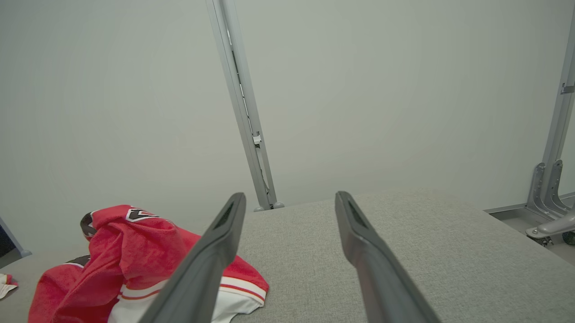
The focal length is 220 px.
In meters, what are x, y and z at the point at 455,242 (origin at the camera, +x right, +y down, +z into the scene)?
(0.234, 0.088, 0.302)

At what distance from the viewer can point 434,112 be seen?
0.697 metres

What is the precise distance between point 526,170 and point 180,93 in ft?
3.957

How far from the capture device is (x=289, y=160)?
0.759 m

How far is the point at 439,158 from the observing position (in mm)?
750

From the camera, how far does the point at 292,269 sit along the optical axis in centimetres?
29.9

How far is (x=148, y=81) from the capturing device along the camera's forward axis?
64.9 centimetres

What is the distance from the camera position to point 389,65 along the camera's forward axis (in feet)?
2.144

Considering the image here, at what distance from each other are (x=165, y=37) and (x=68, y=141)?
0.469 m

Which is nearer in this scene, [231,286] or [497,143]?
[231,286]

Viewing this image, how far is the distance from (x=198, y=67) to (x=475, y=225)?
748 mm

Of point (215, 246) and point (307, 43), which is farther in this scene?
point (307, 43)

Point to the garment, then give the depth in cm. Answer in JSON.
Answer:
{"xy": [134, 250], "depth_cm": 19.4}

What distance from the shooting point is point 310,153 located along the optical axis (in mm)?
749

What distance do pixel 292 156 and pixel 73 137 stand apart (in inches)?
28.07

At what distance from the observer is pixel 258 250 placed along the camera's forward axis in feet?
1.153

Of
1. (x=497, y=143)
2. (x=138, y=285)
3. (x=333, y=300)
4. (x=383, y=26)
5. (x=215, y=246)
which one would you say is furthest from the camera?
(x=497, y=143)

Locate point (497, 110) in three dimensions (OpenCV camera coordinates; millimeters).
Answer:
(676, -222, 689)
